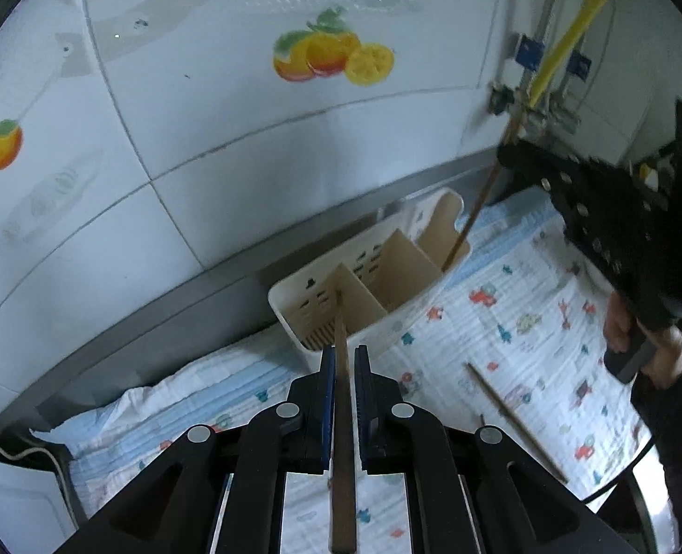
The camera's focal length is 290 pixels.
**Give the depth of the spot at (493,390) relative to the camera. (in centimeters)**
It's 28.6 cm away.

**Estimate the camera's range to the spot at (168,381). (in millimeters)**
The depth is 257 mm.

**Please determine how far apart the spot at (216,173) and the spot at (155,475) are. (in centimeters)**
Around 18.6 cm.

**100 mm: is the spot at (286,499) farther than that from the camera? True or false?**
true

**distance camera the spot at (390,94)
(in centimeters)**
Around 20.6 cm.

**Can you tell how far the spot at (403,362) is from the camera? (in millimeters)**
The camera is 309 mm from the spot at (403,362).

